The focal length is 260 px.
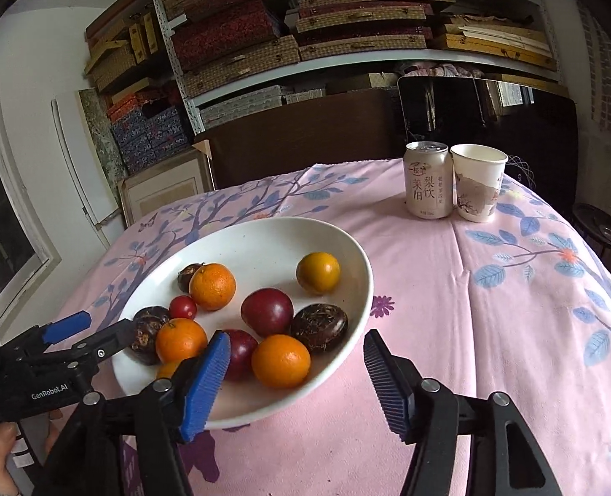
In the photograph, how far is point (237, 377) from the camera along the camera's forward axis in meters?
0.157

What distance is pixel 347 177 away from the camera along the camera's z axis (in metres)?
0.460

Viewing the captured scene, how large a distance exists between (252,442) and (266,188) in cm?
43.2

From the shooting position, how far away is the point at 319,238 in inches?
10.93

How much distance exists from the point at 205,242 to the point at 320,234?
0.150 metres

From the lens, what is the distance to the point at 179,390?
2.66 inches

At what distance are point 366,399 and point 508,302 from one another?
0.475 feet

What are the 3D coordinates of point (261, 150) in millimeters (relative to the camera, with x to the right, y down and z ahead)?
(-194, -435, 1091)

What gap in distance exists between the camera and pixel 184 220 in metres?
0.485

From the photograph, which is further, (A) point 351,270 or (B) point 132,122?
(B) point 132,122

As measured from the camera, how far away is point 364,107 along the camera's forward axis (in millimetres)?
933

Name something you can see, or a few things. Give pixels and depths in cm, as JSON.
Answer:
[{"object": "paper cup", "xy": [478, 181], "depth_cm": 23.9}, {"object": "drink can", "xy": [429, 180], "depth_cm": 27.3}, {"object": "plate", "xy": [254, 243], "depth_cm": 31.8}, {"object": "orange", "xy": [281, 360], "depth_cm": 14.4}]

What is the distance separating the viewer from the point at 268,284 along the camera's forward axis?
0.862 ft

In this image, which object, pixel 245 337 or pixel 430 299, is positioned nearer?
pixel 245 337

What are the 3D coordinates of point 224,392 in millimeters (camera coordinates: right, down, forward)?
(-59, 105, 163)

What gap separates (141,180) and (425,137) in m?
1.378

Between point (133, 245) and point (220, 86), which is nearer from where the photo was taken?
point (133, 245)

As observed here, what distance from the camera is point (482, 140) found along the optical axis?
81.3 centimetres
